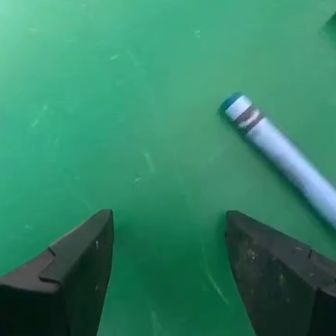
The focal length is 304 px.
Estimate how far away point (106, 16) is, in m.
0.126
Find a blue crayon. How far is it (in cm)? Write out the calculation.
Pixel: (313, 190)
Endpoints: (307, 203), (329, 182)
Span in the image = sqrt((329 - 307)^2 + (203 - 182)^2) = 30 px
Actual span: about 1.0 cm
Distance from the camera = focal length * actual span / span in the image = 304 * 1.0 / 30 = 10.1 cm
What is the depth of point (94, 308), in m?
0.079
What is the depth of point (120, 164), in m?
0.117
